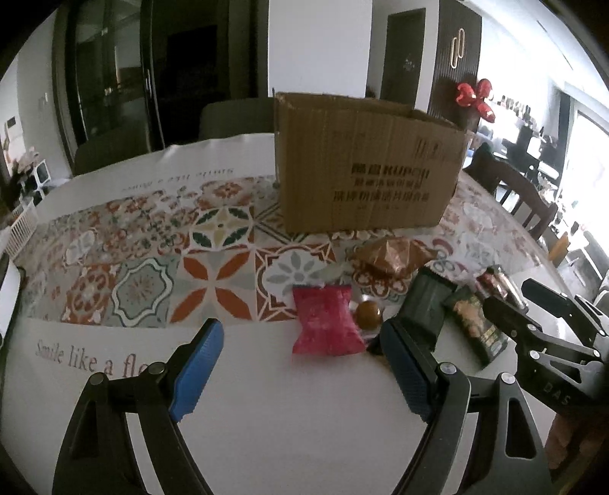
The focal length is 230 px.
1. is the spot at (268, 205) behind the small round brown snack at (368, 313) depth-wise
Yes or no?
Yes
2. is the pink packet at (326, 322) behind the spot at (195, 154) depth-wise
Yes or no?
No
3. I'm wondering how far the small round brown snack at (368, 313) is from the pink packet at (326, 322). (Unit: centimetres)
Roughly 4.3 centimetres in a straight line.
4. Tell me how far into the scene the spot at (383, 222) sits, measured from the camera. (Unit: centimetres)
28.9 centimetres or so.
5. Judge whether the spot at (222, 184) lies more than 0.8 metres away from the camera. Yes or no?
No
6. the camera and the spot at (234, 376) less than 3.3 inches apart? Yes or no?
No
